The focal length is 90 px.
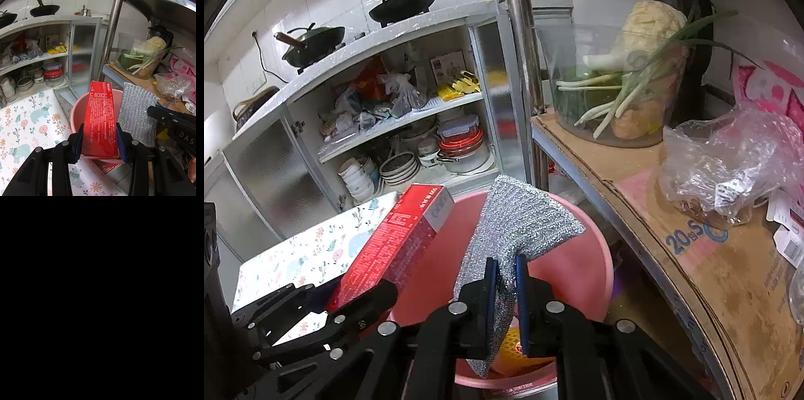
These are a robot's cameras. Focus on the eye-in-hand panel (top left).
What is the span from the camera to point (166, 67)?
1.518 feet

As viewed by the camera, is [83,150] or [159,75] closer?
[83,150]

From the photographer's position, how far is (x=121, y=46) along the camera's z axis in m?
0.329

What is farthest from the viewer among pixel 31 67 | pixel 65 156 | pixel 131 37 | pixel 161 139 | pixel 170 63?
pixel 31 67

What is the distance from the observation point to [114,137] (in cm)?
10.0

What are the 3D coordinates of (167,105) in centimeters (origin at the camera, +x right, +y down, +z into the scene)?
(23.1, 2.2, 24.4)

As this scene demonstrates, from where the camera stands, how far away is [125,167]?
0.488 meters

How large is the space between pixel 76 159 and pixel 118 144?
48 mm

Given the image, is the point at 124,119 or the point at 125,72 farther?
the point at 125,72

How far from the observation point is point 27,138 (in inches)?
5.82

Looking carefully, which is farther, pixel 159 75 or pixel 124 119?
pixel 159 75

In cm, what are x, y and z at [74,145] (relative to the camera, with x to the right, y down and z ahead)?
(-2.1, 4.2, 7.4)

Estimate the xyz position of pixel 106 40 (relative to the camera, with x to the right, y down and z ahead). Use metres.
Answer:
(0.034, -0.251, 0.346)

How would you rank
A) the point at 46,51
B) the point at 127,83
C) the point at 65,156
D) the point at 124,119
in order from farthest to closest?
the point at 46,51 → the point at 127,83 → the point at 124,119 → the point at 65,156

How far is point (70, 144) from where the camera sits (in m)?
0.077

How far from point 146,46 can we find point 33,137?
1.433ft

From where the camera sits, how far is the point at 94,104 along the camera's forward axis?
0.450ft

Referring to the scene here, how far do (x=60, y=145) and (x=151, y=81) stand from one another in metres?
0.410

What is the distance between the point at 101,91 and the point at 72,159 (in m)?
0.119

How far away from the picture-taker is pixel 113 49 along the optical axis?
14.96 inches

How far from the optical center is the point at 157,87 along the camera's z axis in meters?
0.285

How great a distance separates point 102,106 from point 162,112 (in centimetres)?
9.4

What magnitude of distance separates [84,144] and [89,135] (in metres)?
0.013
